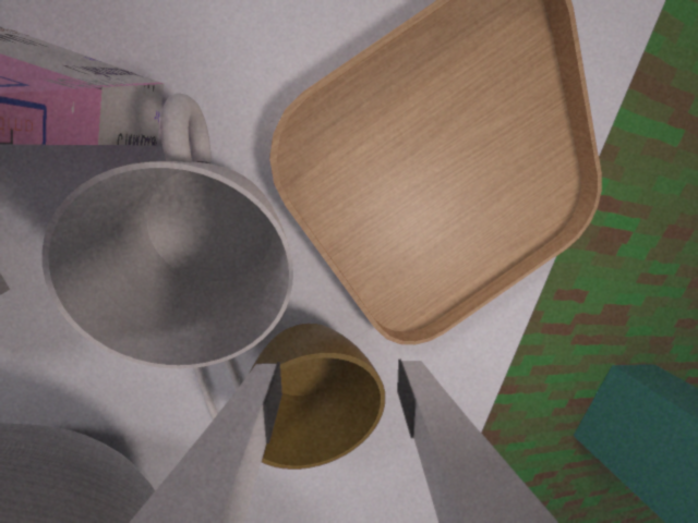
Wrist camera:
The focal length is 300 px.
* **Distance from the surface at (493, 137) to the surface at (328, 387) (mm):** 259
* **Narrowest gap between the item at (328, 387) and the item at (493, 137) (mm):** 22
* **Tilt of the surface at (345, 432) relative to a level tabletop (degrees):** 83
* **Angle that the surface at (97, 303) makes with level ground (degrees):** 88
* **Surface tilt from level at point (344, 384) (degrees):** 69
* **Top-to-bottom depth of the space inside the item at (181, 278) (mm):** 88
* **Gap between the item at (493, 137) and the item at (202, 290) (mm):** 8
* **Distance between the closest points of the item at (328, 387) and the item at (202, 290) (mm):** 38
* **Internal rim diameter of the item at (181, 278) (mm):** 92
